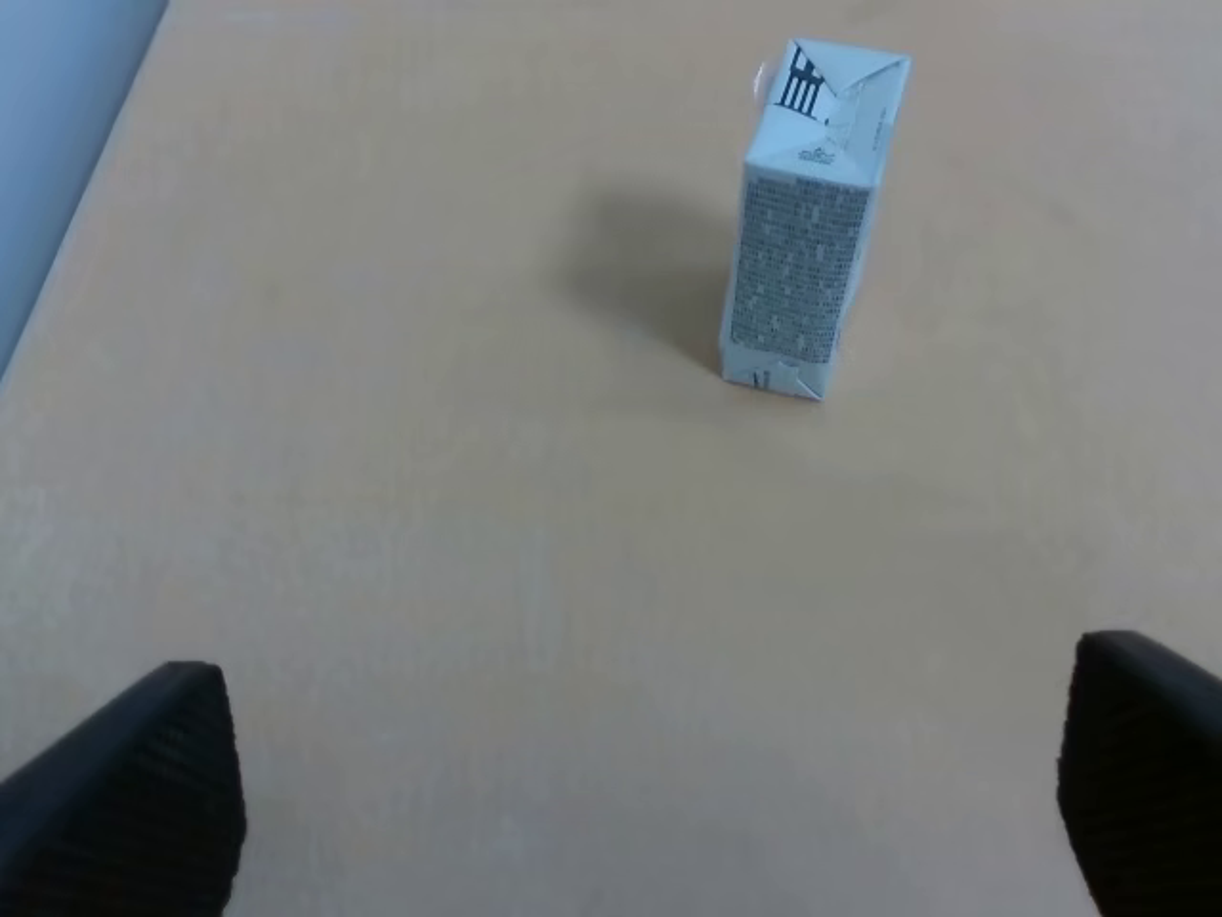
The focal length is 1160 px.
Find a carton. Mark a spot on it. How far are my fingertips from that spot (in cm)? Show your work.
Where the fingertips would meet: at (652, 732), depth ~ 12.0 cm
Carton: at (802, 230), depth ~ 36.9 cm
Ahead = object depth - fingertip depth = 36.9 - 12.0 = 24.9 cm
Right of the fingertips ~ 5.5 cm
Down from the fingertips ~ -10.1 cm
Total distance = sqrt(ahead**2 + right**2 + down**2) = sqrt(24.9**2 + 5.5**2 + (-10.1)**2) = 27.4 cm
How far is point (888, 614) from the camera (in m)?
0.389
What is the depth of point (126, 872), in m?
0.098
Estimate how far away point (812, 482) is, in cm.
41.7
